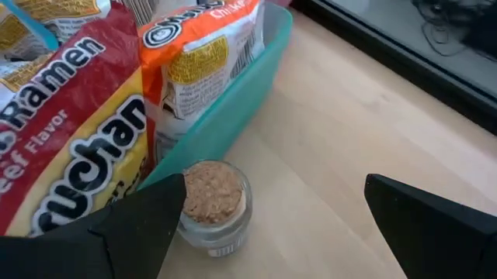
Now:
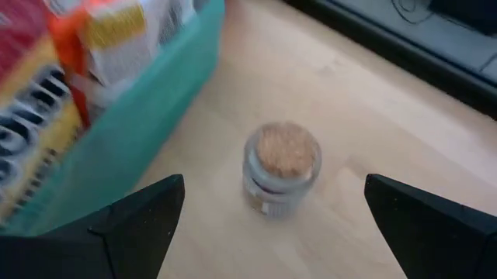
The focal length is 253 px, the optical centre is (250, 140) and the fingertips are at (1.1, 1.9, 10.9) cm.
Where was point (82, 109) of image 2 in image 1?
[150, 139]
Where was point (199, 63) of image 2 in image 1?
[257, 93]
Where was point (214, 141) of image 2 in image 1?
[260, 170]
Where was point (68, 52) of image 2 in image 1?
[153, 83]
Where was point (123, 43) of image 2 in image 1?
[203, 76]
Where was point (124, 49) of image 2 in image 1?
[203, 82]
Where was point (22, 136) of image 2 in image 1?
[100, 167]
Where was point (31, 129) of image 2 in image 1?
[108, 161]
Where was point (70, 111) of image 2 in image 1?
[143, 143]
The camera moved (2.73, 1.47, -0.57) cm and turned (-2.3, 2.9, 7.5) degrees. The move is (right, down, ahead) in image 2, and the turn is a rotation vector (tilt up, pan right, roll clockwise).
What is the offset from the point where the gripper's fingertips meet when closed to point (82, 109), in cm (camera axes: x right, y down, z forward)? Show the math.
Same point in image 1: (150, 139)
Lens distortion: small
Corrected for the turn = (150, 139) rotated by (2.3, -2.9, -7.5) degrees = (135, 143)
Disparity in x = 135 - 82 = 53 px
Pixels from centre = 135 - 250 = -115 px
Depth = (focal length * move right - pixels from centre * move ahead) / disparity = (253 * 2.73 - (-115) * (-0.57)) / 53 = (690.69 - 65.55) / 53 = 625.14 / 53 = 11.8 cm
Right of the camera = (x - centre x) * depth / focal length = (82 - 250) * 11.8 / 253 = -7.8 cm
Down from the camera = (y - centre y) * depth / focal length = (109 - 140) * 11.8 / 253 = -1.4 cm
From the fingertips = (right, down, depth) - fingertips = (-7.8, -1.4, 11.8) - (1.1, 1.9, 10.9) = (-8.9, -3.3, 0.9) cm
Would the fingertips close on that exact spot? no
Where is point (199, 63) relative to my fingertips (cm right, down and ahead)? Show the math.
Same point in image 1: (257, 93)
Lens distortion: small
Corrected for the turn = (257, 93) rotated by (2.3, -2.9, -7.5) degrees = (237, 83)
Disparity in x = 237 - 199 = 38 px
Pixels from centre = 237 - 250 = -13 px
Depth = (focal length * move right - pixels from centre * move ahead) / disparity = (253 * 2.73 - (-13) * (-0.57)) / 38 = (690.69 - 7.41) / 38 = 683.28 / 38 = 18.0 cm
Right of the camera = (x - centre x) * depth / focal length = (199 - 250) * 18.0 / 253 = -3.6 cm
Down from the camera = (y - centre y) * depth / focal length = (63 - 140) * 18.0 / 253 = -5.5 cm
From the fingertips = (right, down, depth) - fingertips = (-3.6, -5.5, 18.0) - (1.1, 1.9, 10.9) = (-4.7, -7.4, 7.1) cm
Would the fingertips close on that exact spot? no
